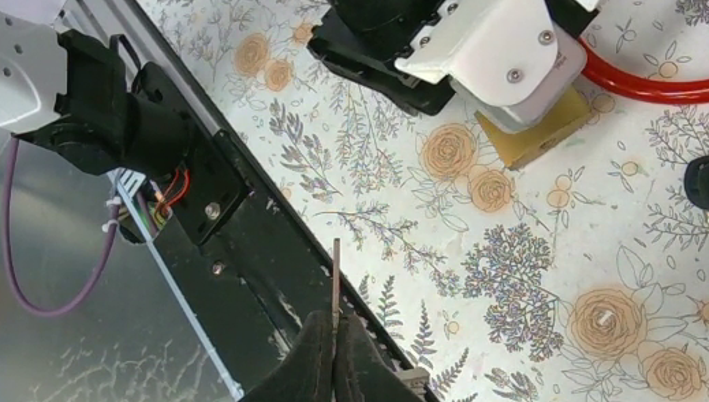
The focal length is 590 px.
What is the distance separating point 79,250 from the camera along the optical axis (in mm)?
597

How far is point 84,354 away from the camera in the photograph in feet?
1.846

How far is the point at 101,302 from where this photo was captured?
1.845ft

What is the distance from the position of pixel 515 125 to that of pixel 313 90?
24.9cm

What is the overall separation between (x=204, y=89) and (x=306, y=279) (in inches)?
8.54

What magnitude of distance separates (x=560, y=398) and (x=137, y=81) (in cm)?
47.1

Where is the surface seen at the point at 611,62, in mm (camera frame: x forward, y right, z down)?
(358, 151, -81)

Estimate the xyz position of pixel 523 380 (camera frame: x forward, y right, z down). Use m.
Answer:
(0.343, 0.100, 0.106)

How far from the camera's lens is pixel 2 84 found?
369mm

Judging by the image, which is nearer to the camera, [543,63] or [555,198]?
[543,63]

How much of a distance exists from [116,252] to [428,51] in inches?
16.24

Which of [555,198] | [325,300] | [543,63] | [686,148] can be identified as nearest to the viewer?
[543,63]

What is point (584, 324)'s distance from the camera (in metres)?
0.334

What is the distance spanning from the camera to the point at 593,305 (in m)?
0.333

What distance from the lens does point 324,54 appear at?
34.6 centimetres

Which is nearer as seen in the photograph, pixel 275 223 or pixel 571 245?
pixel 571 245

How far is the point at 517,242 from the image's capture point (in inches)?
14.34
